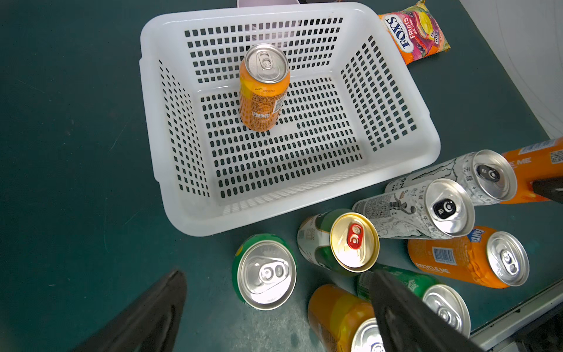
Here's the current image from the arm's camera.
Input: A scan reads the image's pixels row by row starting from the bottom. Which does it reach first, the grapefruit can at pixel (343,323) or the orange can at pixel (264,66)?
Output: the grapefruit can
Input: In standard image coordinates, is the x value of the candy bag at pixel (411,25) less than half the image width?
Output: no
